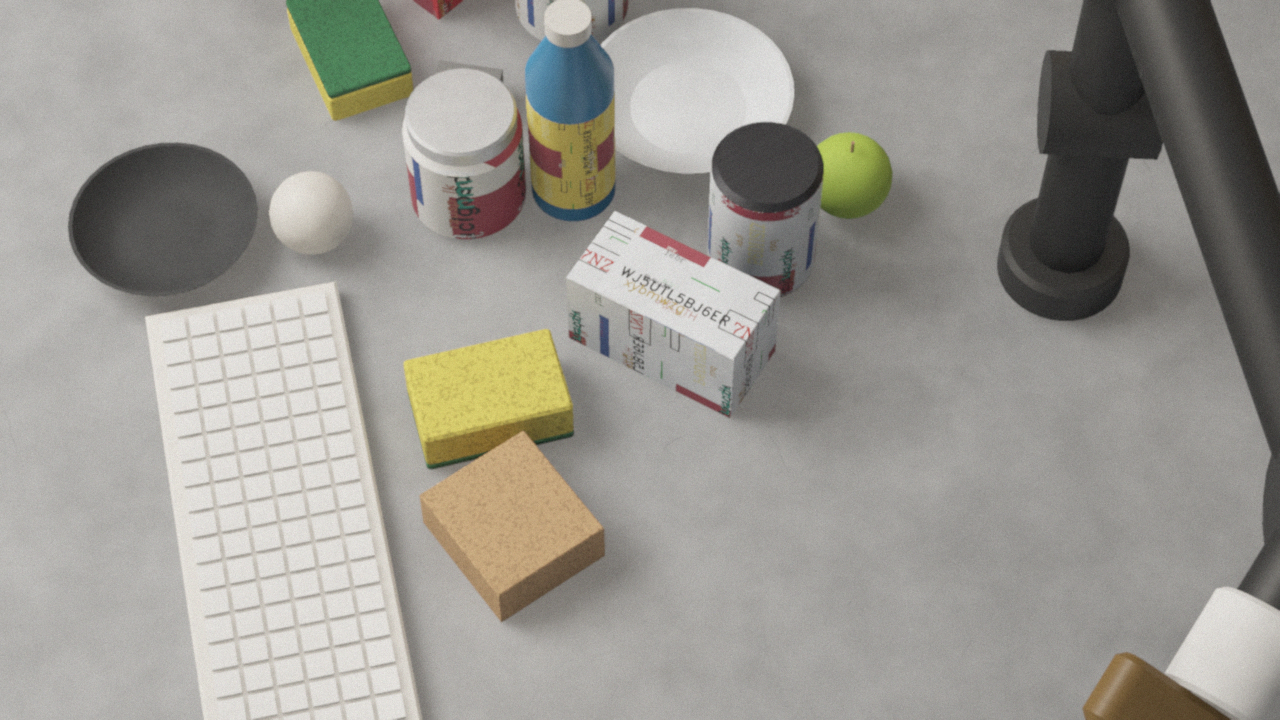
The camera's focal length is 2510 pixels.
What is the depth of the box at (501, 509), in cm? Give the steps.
Actual span: about 9.6 cm
Edge pixels: (467, 465), (559, 584)
Apparent span = sqrt((559 - 467)^2 + (584 - 465)^2) = 150 px
Depth = focal length * actual span / apparent span = 2510 * 9.6 / 150 = 160.6 cm
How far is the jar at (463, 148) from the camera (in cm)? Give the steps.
Actual span: about 11.7 cm
Edge pixels: (458, 69), (469, 238)
Apparent span = sqrt((469 - 458)^2 + (238 - 69)^2) = 169 px
Depth = focal length * actual span / apparent span = 2510 * 11.7 / 169 = 173.8 cm
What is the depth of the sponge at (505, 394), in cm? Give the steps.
Actual span: about 10.1 cm
Edge pixels: (414, 416), (565, 380)
Apparent span = sqrt((565 - 414)^2 + (416 - 380)^2) = 155 px
Depth = focal length * actual span / apparent span = 2510 * 10.1 / 155 = 163.6 cm
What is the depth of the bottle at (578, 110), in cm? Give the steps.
Actual span: about 5.8 cm
Edge pixels: (527, 111), (614, 110)
Apparent span = sqrt((614 - 527)^2 + (111 - 110)^2) = 87 px
Depth = focal length * actual span / apparent span = 2510 * 5.8 / 87 = 167.3 cm
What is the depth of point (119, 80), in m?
1.81
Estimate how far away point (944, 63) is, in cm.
182.2
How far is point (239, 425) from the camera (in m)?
1.64
